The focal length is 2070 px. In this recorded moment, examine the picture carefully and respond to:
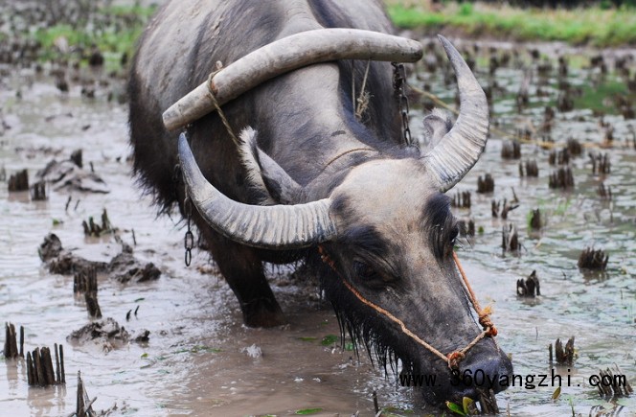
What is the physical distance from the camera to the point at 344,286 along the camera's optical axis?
24.1 ft

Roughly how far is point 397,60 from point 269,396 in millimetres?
1918

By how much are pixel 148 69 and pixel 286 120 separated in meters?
2.80

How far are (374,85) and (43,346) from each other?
204cm

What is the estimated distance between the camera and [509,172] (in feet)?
54.2

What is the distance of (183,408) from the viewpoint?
7809 mm

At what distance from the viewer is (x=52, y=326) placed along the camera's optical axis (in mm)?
9836

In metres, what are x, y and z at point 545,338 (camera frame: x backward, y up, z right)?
(-9.02, -0.57, 0.99)

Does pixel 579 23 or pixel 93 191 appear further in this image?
pixel 579 23

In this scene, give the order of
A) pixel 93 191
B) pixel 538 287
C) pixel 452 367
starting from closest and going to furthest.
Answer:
pixel 452 367 → pixel 538 287 → pixel 93 191

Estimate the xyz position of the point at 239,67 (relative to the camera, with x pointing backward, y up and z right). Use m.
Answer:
(-8.55, 0.58, -0.32)

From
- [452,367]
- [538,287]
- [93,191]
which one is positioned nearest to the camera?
[452,367]

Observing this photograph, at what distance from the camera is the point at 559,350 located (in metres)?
8.23

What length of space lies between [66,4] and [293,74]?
4758 cm

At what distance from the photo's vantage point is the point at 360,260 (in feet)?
23.1

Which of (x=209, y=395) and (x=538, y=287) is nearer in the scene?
(x=209, y=395)

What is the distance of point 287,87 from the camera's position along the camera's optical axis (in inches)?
338

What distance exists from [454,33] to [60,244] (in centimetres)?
2895

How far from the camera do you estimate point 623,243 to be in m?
12.1

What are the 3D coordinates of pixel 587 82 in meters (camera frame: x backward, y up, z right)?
(-26.39, 1.60, 3.44)

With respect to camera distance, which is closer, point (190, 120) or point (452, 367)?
point (452, 367)

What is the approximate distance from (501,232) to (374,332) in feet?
18.9

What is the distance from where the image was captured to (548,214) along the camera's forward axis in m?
13.6
